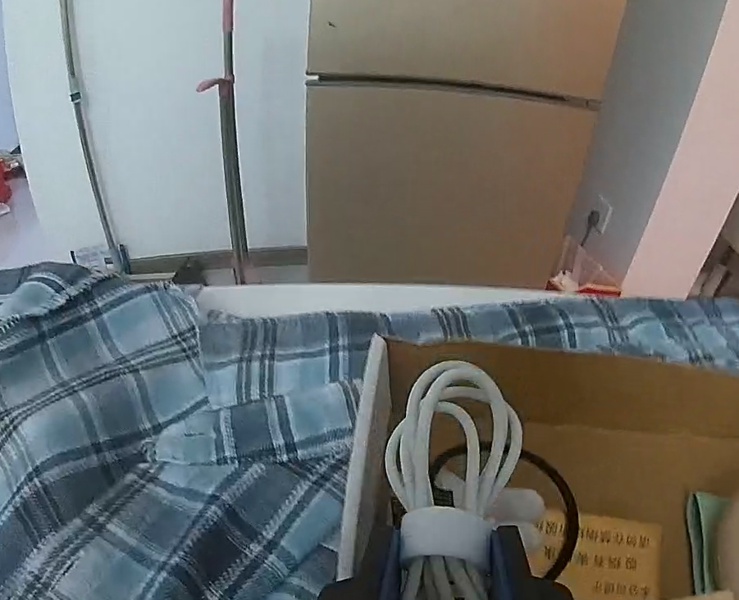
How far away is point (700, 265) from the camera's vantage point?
3.786 feet

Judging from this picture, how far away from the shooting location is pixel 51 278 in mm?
217

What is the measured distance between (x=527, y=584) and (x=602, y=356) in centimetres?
12.3

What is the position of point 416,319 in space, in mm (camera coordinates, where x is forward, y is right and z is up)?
(262, 24, -10)

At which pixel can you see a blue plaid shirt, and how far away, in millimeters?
(36, 473), 151 millimeters

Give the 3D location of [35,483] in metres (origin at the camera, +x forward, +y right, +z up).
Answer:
(0.148, -0.126, -0.057)

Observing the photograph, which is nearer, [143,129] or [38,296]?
[38,296]

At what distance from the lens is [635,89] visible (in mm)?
1100

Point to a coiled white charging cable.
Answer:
(450,432)

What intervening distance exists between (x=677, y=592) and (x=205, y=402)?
0.695 feet

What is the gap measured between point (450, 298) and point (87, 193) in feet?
4.93

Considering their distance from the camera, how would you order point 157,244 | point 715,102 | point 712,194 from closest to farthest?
1. point 715,102
2. point 712,194
3. point 157,244

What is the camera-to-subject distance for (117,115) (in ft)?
4.16

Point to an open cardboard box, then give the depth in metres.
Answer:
[610,375], 0.186 metres

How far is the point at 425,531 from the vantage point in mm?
107

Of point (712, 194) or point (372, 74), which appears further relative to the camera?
point (712, 194)

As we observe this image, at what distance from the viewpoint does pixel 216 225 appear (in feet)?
5.03

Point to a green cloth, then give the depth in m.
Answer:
(704, 538), 0.148 m

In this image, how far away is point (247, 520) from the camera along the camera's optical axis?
0.17 m

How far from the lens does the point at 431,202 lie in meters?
0.95

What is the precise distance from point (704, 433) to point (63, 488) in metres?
0.28
